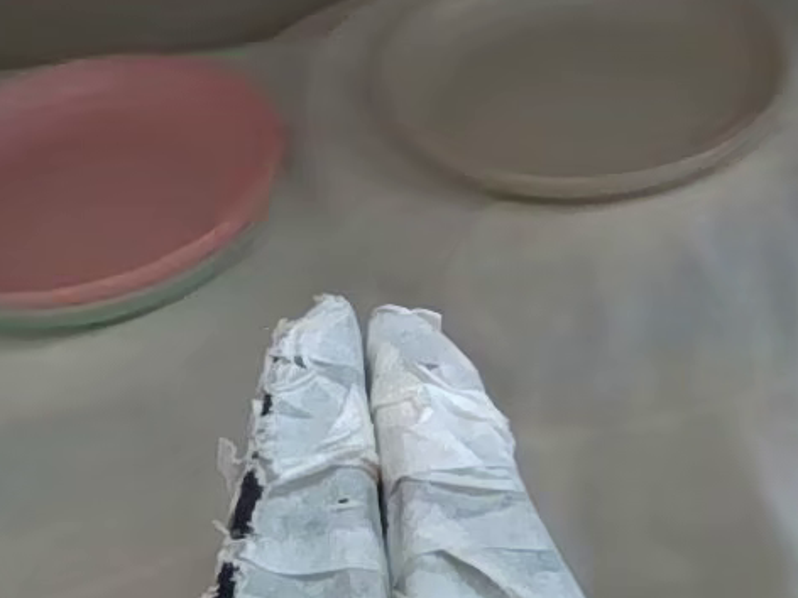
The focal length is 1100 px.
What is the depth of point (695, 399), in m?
0.51
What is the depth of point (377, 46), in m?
0.60
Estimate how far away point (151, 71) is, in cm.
57.1
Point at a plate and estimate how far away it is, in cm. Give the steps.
Position in the image: (580, 78)
Endpoints: (376, 75), (783, 75)
Span in the image = 783 - 376 = 407 px
True span: about 19.9 cm
Distance from the camera = focal length * true span / span in the image = 1100 * 19.9 / 407 = 53.8 cm
